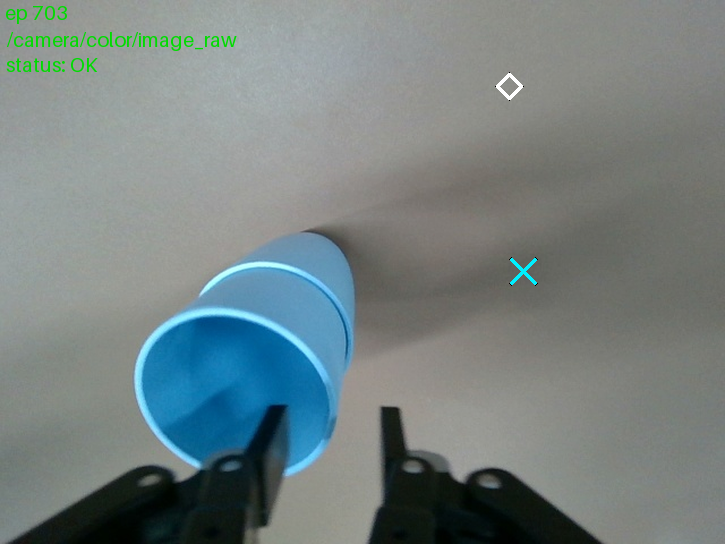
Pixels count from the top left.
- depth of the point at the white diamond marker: 26 centimetres
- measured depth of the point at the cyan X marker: 30 centimetres
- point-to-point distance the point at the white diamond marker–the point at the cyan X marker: 12 centimetres
